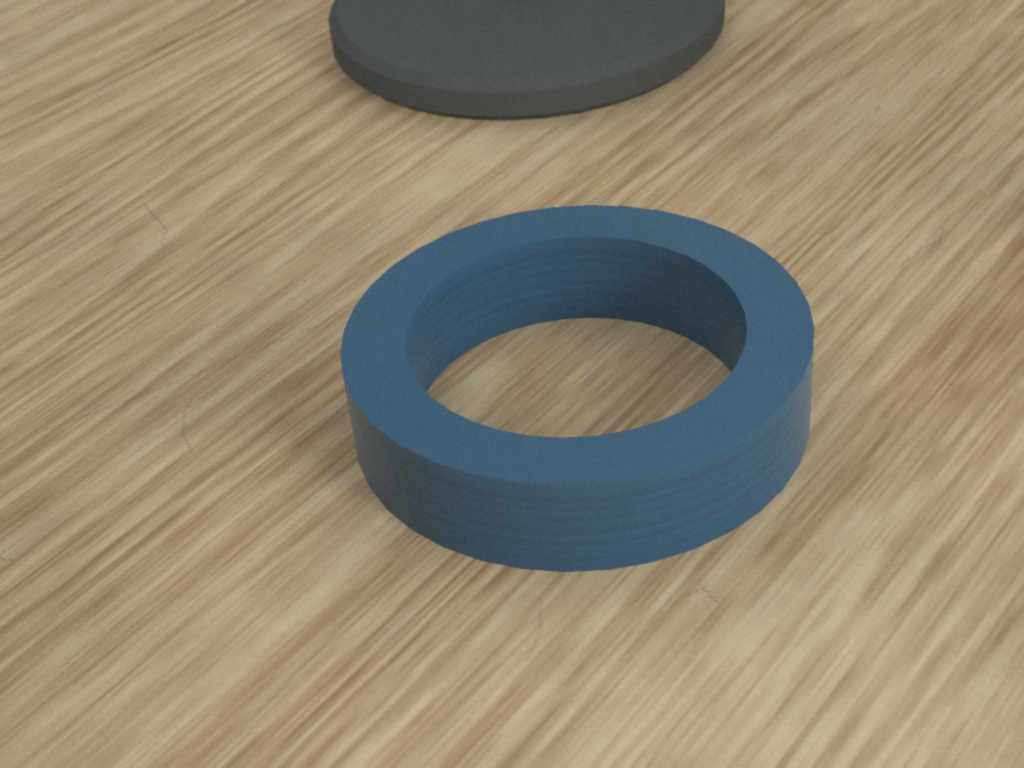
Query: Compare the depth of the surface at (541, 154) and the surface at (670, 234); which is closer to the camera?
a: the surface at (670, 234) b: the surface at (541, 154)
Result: a: the surface at (670, 234)
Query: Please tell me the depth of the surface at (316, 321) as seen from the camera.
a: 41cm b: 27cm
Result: a: 41cm
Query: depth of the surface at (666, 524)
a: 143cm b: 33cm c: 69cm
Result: b: 33cm
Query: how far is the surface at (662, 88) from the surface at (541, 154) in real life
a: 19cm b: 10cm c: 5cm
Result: c: 5cm
